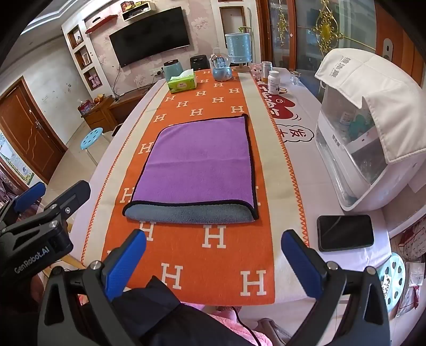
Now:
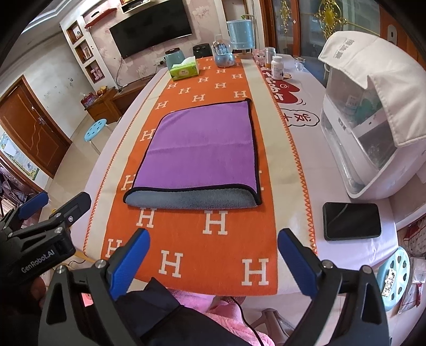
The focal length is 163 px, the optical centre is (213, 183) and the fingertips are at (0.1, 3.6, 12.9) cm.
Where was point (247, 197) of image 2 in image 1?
[245, 212]
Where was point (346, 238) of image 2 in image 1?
[339, 248]
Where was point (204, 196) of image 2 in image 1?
[203, 210]
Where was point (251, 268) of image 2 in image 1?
[249, 279]
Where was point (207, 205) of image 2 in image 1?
[206, 220]
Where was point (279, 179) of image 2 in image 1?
[275, 194]
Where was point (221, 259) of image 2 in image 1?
[220, 272]
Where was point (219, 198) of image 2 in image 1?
[218, 213]
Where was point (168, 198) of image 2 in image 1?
[168, 212]
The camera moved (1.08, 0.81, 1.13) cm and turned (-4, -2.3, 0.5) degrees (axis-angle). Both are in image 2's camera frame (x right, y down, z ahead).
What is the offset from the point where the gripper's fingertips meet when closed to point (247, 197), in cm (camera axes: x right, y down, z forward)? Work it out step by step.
In image 1: (245, 212)
Lens distortion: small
Corrected for the turn = (245, 212) rotated by (4, 2.3, -0.5) degrees = (252, 200)
Shift in x = 252 - 247 = 5 px, too small to triangulate
Depth by eye ≈ 28.6 cm
Right of the camera = (x - centre x) × depth / focal length = (247 - 213) × 28.6 / 163 = 6.0 cm
Down from the camera = (y - centre y) × depth / focal length = (197 - 183) × 28.6 / 163 = 2.5 cm
Offset = (right, down, depth) - fingertips = (6.0, 2.5, 28.6) - (0.1, 3.6, 12.9) = (5.9, -1.1, 15.7) cm
Would closing now pinch that exact spot? no
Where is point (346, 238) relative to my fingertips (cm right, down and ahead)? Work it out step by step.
In image 1: (339, 248)
Lens distortion: too large to triangulate
Depth by eye ≈ 21.3 cm
Right of the camera ≈ 24.3 cm
Down from the camera ≈ 10.1 cm
Offset = (right, down, depth) - fingertips = (24.3, 10.1, 21.3) - (0.1, 3.6, 12.9) = (24.2, 6.5, 8.4) cm
Would closing now pinch that exact spot? no
